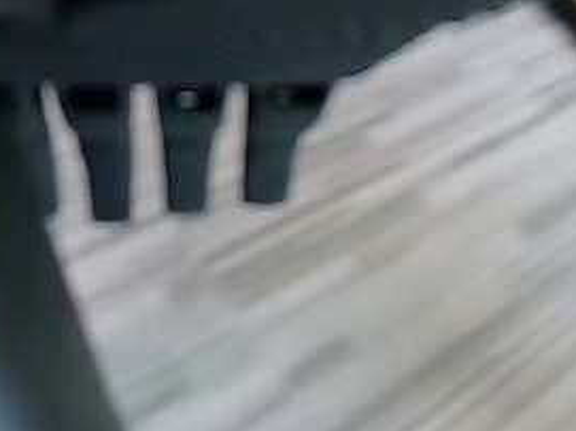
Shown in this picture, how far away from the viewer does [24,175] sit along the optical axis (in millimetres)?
64

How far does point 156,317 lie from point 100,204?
1.717 ft

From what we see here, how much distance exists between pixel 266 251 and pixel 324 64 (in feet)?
2.113

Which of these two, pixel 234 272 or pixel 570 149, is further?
pixel 570 149

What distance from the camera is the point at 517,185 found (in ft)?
2.980

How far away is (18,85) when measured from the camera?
0.070 m

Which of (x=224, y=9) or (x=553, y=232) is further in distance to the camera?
(x=553, y=232)

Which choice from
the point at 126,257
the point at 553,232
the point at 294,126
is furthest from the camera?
the point at 553,232

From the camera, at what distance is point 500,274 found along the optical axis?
845mm

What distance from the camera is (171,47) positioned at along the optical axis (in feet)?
0.227

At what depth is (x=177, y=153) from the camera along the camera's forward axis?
0.424 ft

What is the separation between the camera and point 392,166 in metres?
0.845

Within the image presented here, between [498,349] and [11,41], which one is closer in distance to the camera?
[11,41]

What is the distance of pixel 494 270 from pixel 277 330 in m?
0.308

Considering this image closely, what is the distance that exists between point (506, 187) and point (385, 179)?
0.575 feet

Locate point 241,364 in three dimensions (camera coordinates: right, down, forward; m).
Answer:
(-0.049, 0.152, 0.653)

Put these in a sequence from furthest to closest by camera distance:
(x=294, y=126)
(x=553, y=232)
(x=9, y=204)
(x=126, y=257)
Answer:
(x=553, y=232) → (x=126, y=257) → (x=294, y=126) → (x=9, y=204)

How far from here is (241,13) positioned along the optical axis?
0.216 feet

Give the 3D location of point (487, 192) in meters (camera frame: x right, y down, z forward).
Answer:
(0.252, -0.030, 0.888)

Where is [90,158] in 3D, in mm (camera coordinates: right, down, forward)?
(-39, -11, 122)

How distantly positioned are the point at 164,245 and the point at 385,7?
623 millimetres

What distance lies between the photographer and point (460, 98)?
92.7cm

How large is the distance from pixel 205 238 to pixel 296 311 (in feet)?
0.414
